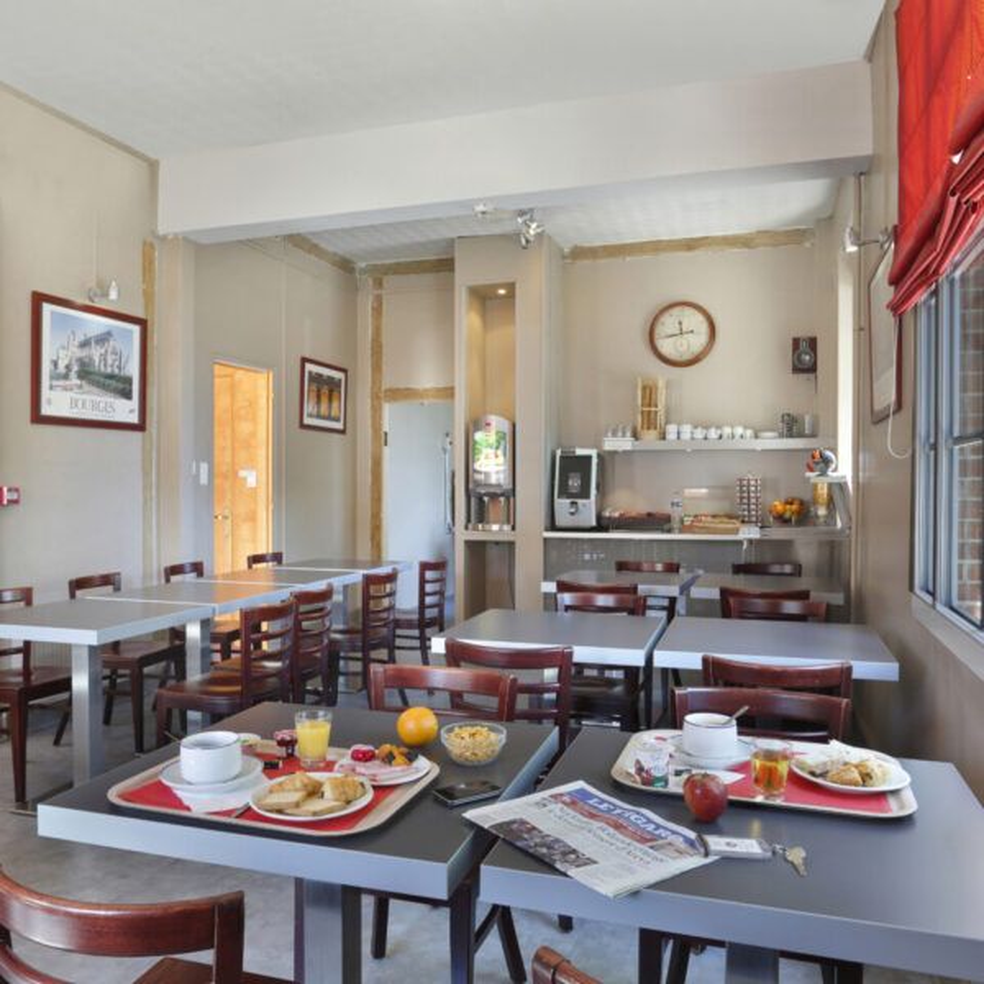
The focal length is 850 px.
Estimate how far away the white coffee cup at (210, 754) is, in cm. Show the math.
Edge pixels: (178, 758), (243, 758)
Physical size ≈ 11.4 cm
Size in the image = 243 - 178 = 65 px
Distance = focal length × physical size / size in the image = 850 × 11.4 / 65 = 149.1 cm
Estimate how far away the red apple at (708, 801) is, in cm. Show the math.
Edge pixels: (705, 772), (705, 824)
Physical size ≈ 8.4 cm
Size in the image = 824 - 772 = 52 px
Distance = focal length × physical size / size in the image = 850 × 8.4 / 52 = 137.3 cm
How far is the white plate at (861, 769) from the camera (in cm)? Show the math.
Edge pixels: (792, 771), (908, 776)
Physical size ≈ 21.0 cm
Size in the image = √((908 - 792)² + (776 - 771)²) = 116 px
Distance = focal length × physical size / size in the image = 850 × 21.0 / 116 = 153.9 cm
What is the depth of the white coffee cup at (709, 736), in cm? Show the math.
Edge pixels: (681, 736), (738, 736)
Physical size ≈ 11.1 cm
Size in the image = 738 - 681 = 57 px
Distance = focal length × physical size / size in the image = 850 × 11.1 / 57 = 165.5 cm
